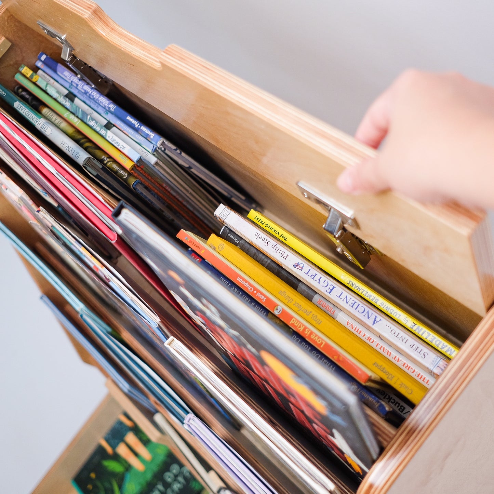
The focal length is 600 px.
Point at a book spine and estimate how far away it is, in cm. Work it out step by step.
Pixel: (339, 296)
Edge pixels: (218, 209), (442, 369)
Size in pixels = √((442 − 218)² + (369 − 209)²) = 275 px
Physical size ≈ 26.8 cm
Depth = focal length × physical size ÷ size in pixels = 600 × 26.8 ÷ 275 = 58.5 cm
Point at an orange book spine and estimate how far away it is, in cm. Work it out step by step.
Pixel: (276, 308)
Edge pixels: (178, 232), (369, 379)
Size in pixels = √((369 − 178)² + (379 − 232)²) = 241 px
Physical size ≈ 23.8 cm
Depth = focal length × physical size ÷ size in pixels = 600 × 23.8 ÷ 241 = 59.3 cm
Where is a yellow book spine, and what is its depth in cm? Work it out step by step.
Pixel: (321, 322)
Edge pixels: (210, 237), (422, 396)
Size in pixels = √((422 − 210)² + (396 − 237)²) = 265 px
Physical size ≈ 26.0 cm
Depth = focal length × physical size ÷ size in pixels = 600 × 26.0 ÷ 265 = 58.9 cm
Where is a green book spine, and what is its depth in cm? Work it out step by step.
Pixel: (76, 122)
Edge pixels: (15, 74), (132, 167)
Size in pixels = √((132 − 15)² + (167 − 74)²) = 149 px
Physical size ≈ 18.4 cm
Depth = focal length × physical size ÷ size in pixels = 600 × 18.4 ÷ 149 = 74.1 cm
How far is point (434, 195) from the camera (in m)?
0.428
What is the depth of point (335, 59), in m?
0.800
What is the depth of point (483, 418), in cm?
52.3
